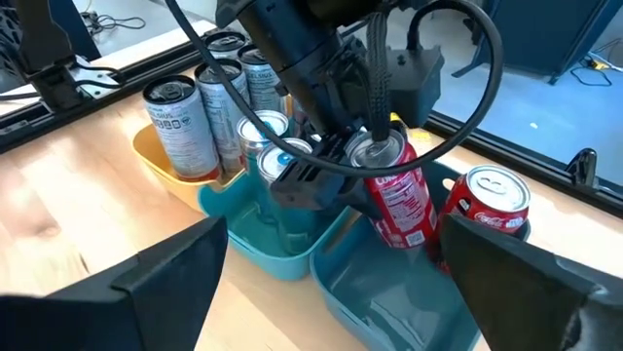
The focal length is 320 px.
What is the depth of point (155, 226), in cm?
39.9
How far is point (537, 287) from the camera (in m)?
0.068
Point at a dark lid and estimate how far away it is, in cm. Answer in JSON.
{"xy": [169, 89], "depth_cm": 33.4}
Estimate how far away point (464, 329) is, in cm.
28.4
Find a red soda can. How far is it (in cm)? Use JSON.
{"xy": [490, 193], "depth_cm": 28.2}
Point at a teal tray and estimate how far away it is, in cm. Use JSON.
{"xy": [245, 224], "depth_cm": 40.1}
